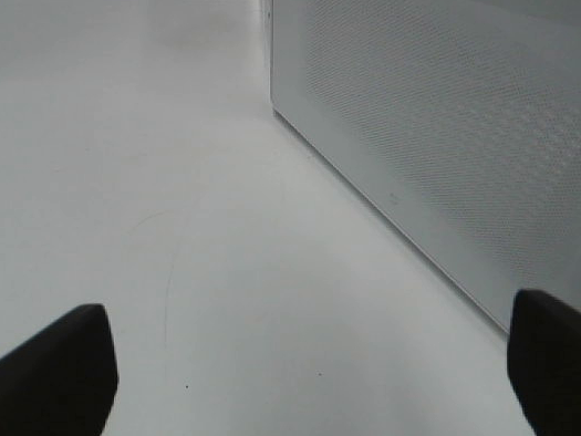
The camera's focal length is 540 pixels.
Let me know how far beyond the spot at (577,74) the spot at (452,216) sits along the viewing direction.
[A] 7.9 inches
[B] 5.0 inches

B

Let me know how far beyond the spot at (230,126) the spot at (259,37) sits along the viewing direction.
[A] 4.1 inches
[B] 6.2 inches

A

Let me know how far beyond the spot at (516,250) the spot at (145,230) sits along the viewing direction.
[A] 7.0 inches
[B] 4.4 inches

B

